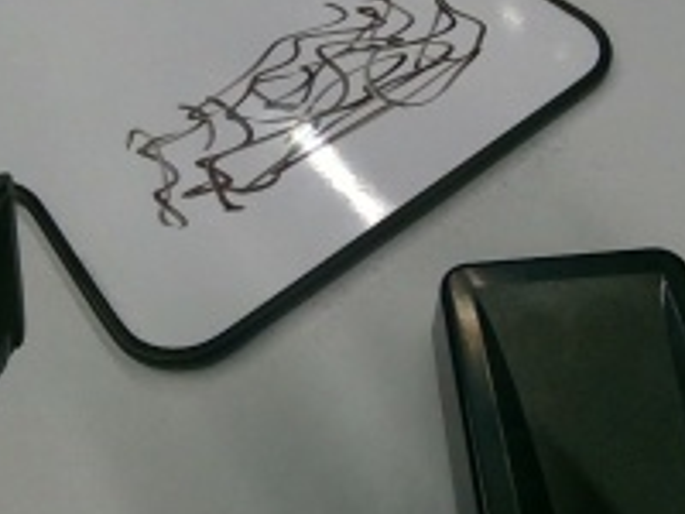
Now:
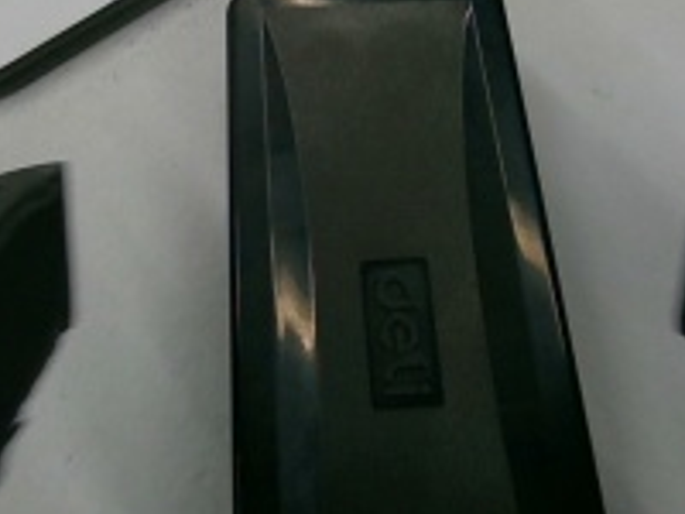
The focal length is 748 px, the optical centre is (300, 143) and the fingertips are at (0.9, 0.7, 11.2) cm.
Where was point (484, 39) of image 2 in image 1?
[682, 310]
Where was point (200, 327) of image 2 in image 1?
out of view
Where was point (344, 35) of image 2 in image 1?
[552, 312]
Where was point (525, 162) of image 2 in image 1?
out of view
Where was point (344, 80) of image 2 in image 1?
[560, 355]
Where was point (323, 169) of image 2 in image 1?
[557, 446]
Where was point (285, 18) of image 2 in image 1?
[496, 298]
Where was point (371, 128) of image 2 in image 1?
[594, 403]
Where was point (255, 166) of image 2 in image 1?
[492, 443]
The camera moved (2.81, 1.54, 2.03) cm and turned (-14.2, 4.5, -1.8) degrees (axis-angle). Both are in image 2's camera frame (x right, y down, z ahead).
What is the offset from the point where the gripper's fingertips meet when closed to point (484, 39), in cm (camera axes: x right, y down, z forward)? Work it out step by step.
Same point in image 1: (682, 310)
Lens distortion: small
With the camera's turn undone = (682, 310) rotated by (14.2, -4.5, 1.8) degrees = (600, 130)
Parallax in x = 600 - 484 = 116 px
Pixels from centre = 600 - 300 = 300 px
Depth = (focal length · move right - pixels from centre · move ahead) / parallax = (748 · 2.81 - 300 · 2.03) / 116 = (2101.88 - 609) / 116 = 1492.88 / 116 = 12.9 cm
Right of the camera = (x - centre x) · depth / focal length = (484 - 300) · 12.9 / 748 = 3.2 cm
Down from the camera = (y - centre y) · depth / focal length = (39 - 143) · 12.9 / 748 = -1.8 cm
From the fingertips = (right, down, depth) - fingertips = (3.2, -1.8, 12.9) - (0.9, 0.7, 11.2) = (2.3, -2.5, 1.7) cm
Would closing now pinch that exact spot? no
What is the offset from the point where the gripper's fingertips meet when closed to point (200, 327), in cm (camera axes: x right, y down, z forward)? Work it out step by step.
Same point in image 1: out of view, so can't triangulate
Depth by eye ≈ 13.4 cm
Right of the camera = (x - centre x) · depth / focal length = (200 - 300) · 13.4 / 748 = -1.8 cm
Down from the camera = (y - centre y) · depth / focal length = (327 - 143) · 13.4 / 748 = 3.3 cm
From the fingertips = (right, down, depth) - fingertips = (-1.8, 3.3, 13.4) - (0.9, 0.7, 11.2) = (-2.7, 2.6, 2.2) cm
Would closing now pinch that exact spot? no
